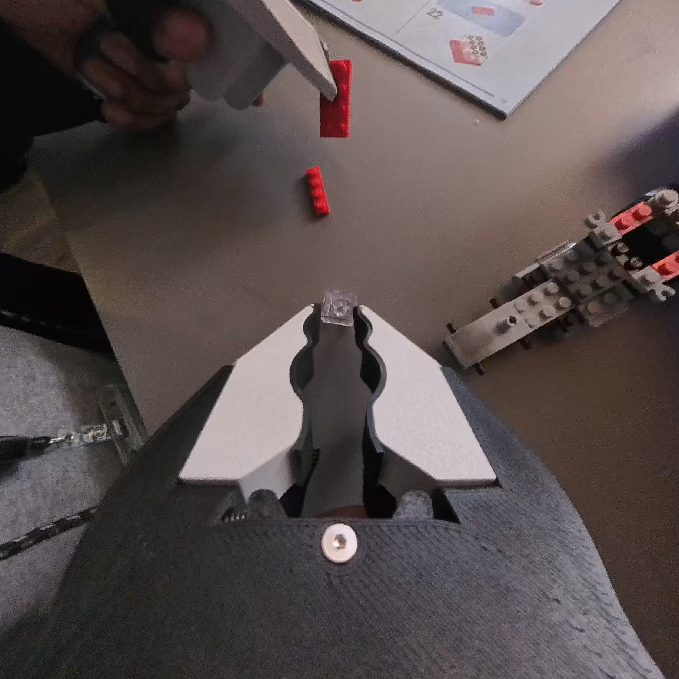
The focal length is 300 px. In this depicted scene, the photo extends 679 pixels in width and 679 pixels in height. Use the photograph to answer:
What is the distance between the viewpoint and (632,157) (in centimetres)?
15.8

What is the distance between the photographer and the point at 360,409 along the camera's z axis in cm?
15.1

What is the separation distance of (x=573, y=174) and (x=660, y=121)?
5.4 cm

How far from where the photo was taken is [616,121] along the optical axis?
6.42 inches

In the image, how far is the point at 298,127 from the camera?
193 mm

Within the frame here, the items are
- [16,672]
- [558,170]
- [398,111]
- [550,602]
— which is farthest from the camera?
[398,111]

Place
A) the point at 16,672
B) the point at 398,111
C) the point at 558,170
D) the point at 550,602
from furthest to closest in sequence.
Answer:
the point at 398,111 → the point at 558,170 → the point at 16,672 → the point at 550,602

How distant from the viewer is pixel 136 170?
204 mm

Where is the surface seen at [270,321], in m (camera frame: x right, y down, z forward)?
(-0.039, -0.010, 0.168)

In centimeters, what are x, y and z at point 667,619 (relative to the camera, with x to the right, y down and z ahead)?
(12.8, 10.9, 11.7)

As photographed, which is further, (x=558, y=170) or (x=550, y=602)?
(x=558, y=170)

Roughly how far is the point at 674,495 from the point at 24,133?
400 mm

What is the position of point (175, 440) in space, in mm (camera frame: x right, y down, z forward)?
(-39, 24, 71)

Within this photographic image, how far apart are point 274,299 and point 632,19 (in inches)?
10.52

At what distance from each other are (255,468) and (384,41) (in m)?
0.264

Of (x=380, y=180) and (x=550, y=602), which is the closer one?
(x=550, y=602)

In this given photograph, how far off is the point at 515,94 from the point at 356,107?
0.306ft

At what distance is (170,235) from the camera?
0.189m

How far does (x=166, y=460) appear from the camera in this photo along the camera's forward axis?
0.219ft

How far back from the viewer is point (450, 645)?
0.041 m

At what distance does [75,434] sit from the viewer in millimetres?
171

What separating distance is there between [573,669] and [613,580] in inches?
5.03
